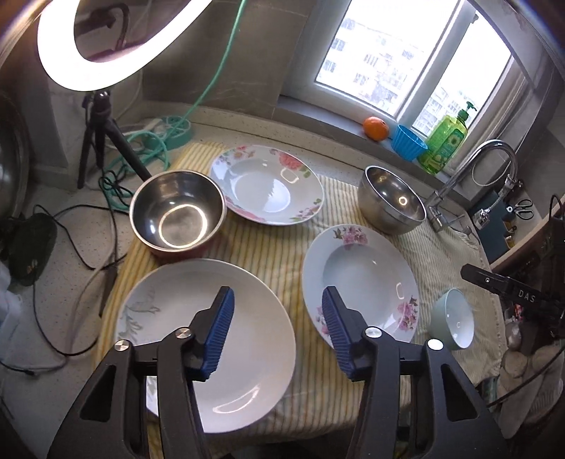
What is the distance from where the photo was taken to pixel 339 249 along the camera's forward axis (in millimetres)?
297

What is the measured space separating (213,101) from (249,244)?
0.391m

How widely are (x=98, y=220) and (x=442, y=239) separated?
737 millimetres

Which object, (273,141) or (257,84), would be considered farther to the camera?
(273,141)

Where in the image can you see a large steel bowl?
[390, 199]

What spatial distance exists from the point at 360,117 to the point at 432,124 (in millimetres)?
299

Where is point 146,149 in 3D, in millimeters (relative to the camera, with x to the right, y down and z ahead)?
(-263, -169, 349)

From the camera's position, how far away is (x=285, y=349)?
19.7cm

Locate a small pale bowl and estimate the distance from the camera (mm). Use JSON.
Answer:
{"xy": [453, 318], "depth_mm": 276}

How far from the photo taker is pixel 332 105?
0.534 meters

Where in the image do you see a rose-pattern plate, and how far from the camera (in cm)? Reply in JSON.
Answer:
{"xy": [265, 184], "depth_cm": 34.8}

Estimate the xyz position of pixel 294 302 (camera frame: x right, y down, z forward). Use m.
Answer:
(0.019, 0.082, 0.257)

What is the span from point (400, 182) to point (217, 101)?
1.504 ft

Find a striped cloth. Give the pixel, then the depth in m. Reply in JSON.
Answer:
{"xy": [268, 248], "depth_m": 0.287}

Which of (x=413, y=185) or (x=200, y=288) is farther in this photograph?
(x=413, y=185)

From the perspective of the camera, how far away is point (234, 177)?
331 millimetres

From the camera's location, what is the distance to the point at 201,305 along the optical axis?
0.220 meters

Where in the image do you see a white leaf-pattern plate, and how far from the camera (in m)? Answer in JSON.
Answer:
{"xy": [184, 318], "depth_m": 0.206}

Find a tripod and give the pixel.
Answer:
(102, 113)

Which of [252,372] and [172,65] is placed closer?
[252,372]

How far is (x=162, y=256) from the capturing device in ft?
0.666

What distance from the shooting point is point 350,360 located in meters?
0.066

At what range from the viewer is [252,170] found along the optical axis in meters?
0.355
